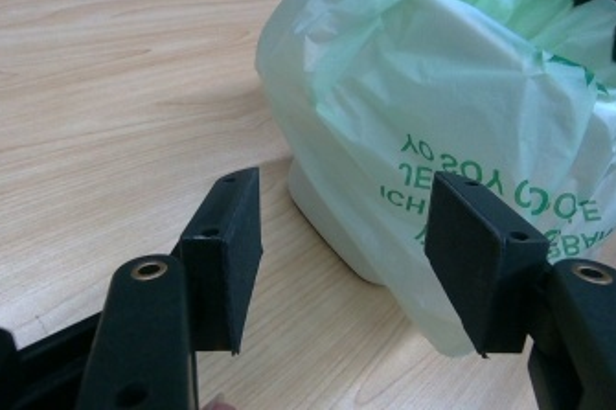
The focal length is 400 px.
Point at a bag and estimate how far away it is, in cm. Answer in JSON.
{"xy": [436, 70], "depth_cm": 14.6}
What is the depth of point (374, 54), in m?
0.161
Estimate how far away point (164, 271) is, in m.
0.071
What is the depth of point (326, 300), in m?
0.228
